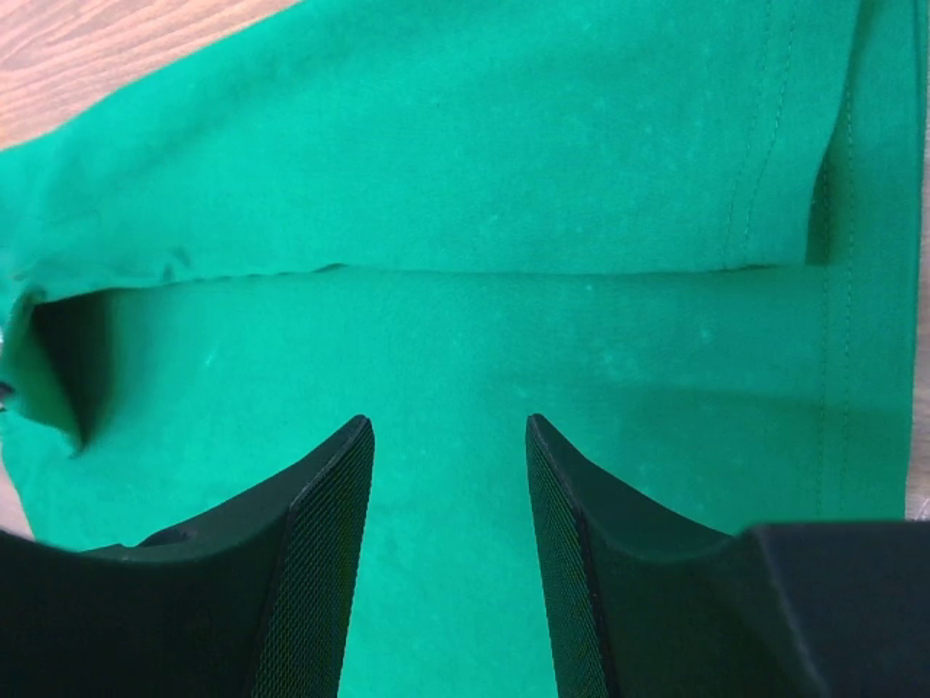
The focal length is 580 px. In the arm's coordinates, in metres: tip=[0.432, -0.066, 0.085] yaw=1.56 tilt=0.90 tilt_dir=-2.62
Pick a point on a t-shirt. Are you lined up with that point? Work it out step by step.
T-shirt: pixel (509, 146)
Going straight down, the gripper lands at: (548, 387)
Offset right in the image ~ -0.013 m
Offset up in the image ~ 0.082 m
Image right, in the arm's axes = (cos(yaw), sin(yaw)) = (cos(1.56), sin(1.56)) = (0.011, 1.000)
Image up, in the arm's axes = (-sin(yaw), cos(yaw)) = (-1.000, 0.011)
Move = offset right * image right + offset up * image up = -0.013 * (0.011, 1.000) + 0.082 * (-1.000, 0.011) = (-0.082, -0.012) m
New position = tip + move = (0.432, -0.066) + (-0.082, -0.012) = (0.350, -0.078) m
Distance to move = sqrt((-0.082)**2 + (-0.012)**2) = 0.083 m
Lined up (within 0.02 m)? 0.083 >= 0.02, so no
